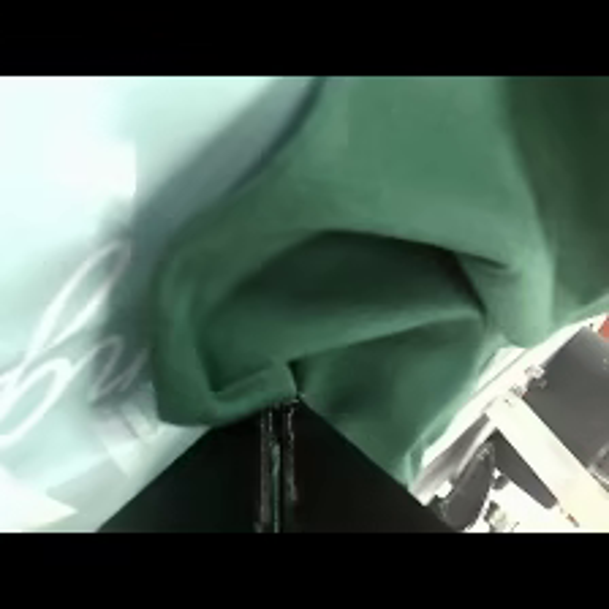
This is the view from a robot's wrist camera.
Relative to the camera, point (436, 221) sits at a depth of 133 mm.
Of point (433, 126) and point (36, 308), the one with the larger depth is point (433, 126).
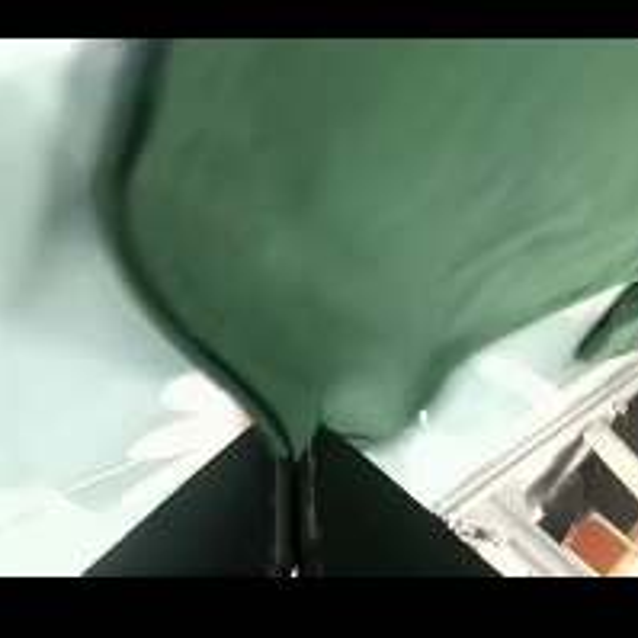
Relative to the camera, point (94, 338) sits at a depth of 177 mm.
Of point (187, 62) and point (546, 450), the one with the larger depth is point (546, 450).
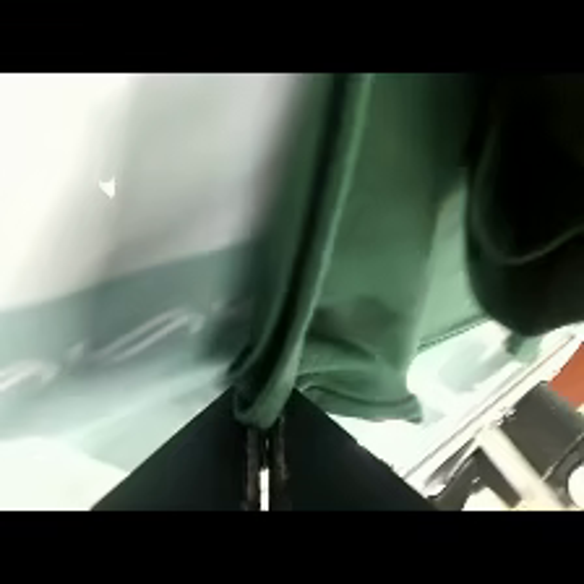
Relative to the camera, point (95, 126) sits at a depth of 92 mm.
Of point (43, 126) and point (69, 371), the one with the larger depth is point (69, 371).
